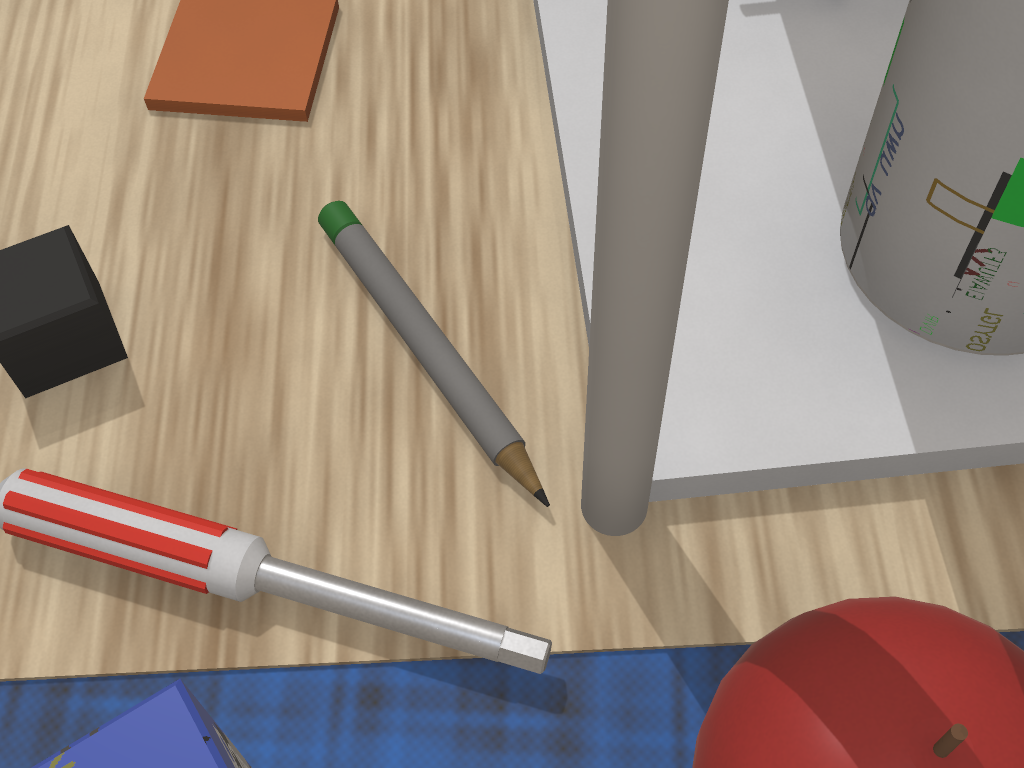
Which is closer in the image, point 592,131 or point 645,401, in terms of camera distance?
point 645,401

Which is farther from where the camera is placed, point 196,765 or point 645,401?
point 645,401

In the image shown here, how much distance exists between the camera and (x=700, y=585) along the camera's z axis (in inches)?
10.96

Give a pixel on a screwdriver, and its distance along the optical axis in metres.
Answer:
(232, 564), 0.268 metres

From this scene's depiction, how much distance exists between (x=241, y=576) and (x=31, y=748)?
2.26 inches

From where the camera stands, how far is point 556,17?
0.359 meters

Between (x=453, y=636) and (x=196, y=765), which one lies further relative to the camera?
(x=453, y=636)

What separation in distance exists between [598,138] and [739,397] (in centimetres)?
8.7

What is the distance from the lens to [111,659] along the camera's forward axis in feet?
0.895

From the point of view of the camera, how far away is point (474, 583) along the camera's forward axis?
0.919ft

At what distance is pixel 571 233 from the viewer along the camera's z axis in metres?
0.329

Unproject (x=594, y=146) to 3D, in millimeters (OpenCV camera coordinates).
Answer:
(22, -64, 332)

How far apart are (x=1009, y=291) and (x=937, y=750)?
0.116 metres

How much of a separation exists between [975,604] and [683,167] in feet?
0.485

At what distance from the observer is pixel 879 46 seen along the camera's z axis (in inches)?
13.75

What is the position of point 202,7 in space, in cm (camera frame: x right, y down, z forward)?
(-9.4, -11.4, 37.4)

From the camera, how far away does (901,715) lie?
198 mm

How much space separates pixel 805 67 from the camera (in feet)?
1.134
